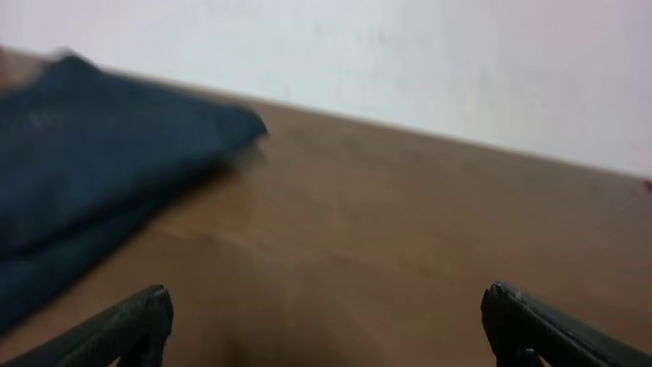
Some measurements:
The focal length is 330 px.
Prompt: How far are the fingers' ends from the blue garment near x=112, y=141? Round it.
Response: approx. 0.28 metres

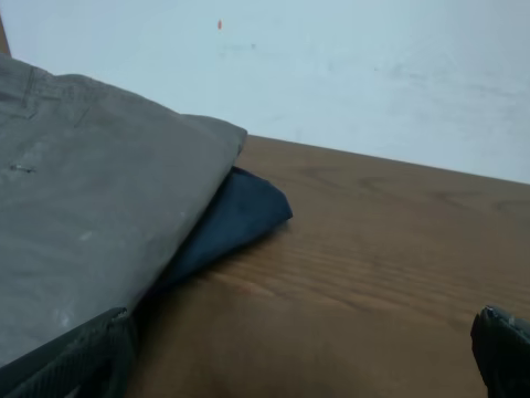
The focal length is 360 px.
Prompt: How far are the fingers' ends from the blue garment near x=248, y=209? Round it.
Response: approx. 0.25 metres

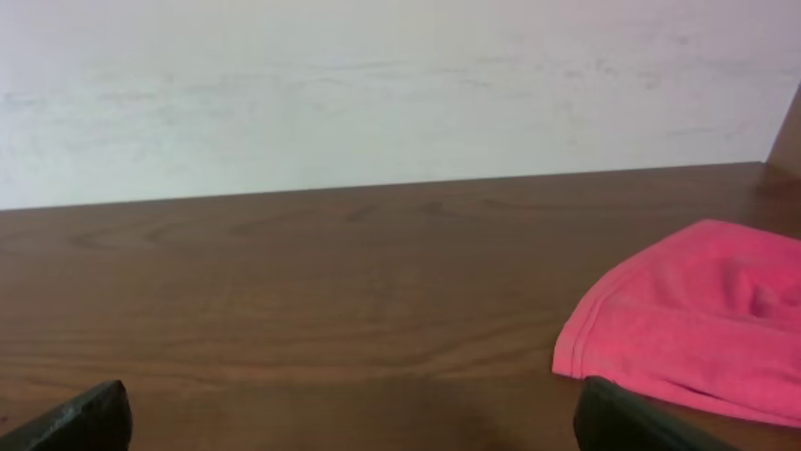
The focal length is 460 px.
Prompt: How far are the fingers' ends from the red cloth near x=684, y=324? Round it.
Response: approx. 0.35 metres

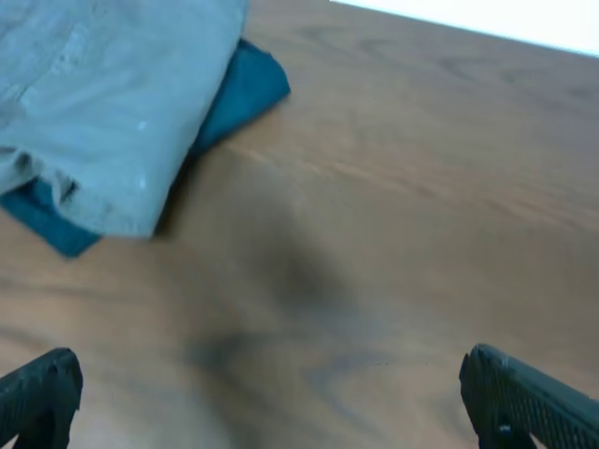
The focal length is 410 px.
Prompt: How far are the fingers' ends from the blue garment near x=253, y=89? Round it.
Response: approx. 0.38 metres

